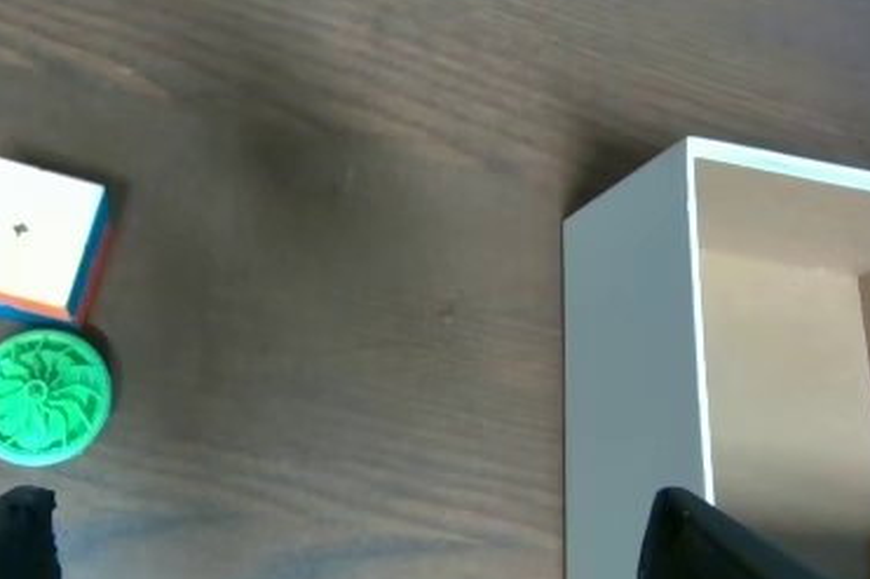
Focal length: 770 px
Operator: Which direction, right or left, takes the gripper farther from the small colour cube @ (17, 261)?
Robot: right
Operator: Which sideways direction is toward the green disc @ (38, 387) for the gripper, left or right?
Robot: left
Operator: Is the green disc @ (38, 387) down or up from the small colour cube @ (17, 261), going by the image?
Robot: down
